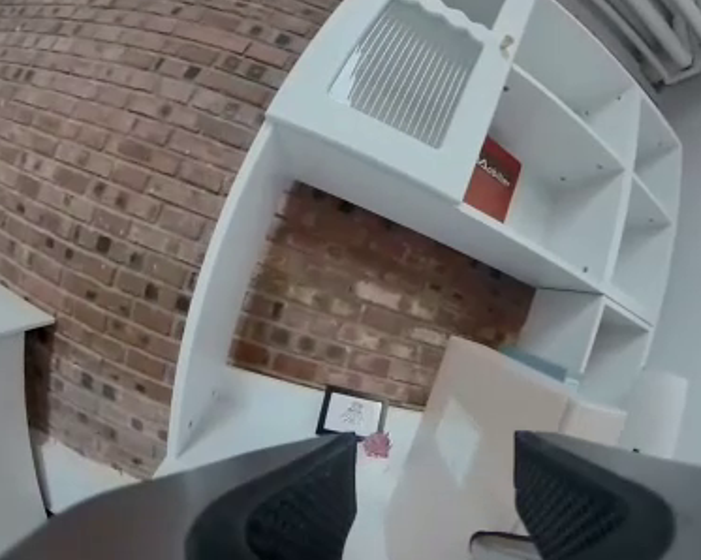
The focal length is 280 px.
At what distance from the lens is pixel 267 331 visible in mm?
701

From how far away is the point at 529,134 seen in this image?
553 millimetres

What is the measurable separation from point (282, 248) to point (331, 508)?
2.152 feet

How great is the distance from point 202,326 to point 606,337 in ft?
3.275

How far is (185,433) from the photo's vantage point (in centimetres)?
41.9

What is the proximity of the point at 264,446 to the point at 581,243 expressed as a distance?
840mm

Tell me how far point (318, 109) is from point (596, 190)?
2.233ft

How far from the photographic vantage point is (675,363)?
535mm

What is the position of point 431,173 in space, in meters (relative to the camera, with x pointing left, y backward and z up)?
(-0.110, -0.386, 0.156)

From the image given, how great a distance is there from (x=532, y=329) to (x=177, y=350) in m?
0.914

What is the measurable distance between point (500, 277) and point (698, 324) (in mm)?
769

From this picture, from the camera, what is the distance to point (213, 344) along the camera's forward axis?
485 millimetres

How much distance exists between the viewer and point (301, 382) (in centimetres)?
71.1

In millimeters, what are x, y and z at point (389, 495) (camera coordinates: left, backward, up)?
(-50, -441, -393)

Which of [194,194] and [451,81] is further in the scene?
[194,194]

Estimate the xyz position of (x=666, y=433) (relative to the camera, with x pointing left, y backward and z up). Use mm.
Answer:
(-599, -290, -313)

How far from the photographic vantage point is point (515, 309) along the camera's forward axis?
29.94 inches

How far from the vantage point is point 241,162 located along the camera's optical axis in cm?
67.8

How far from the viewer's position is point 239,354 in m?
0.696

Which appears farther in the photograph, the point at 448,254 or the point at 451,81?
the point at 448,254

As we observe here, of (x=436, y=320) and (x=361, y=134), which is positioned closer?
(x=361, y=134)
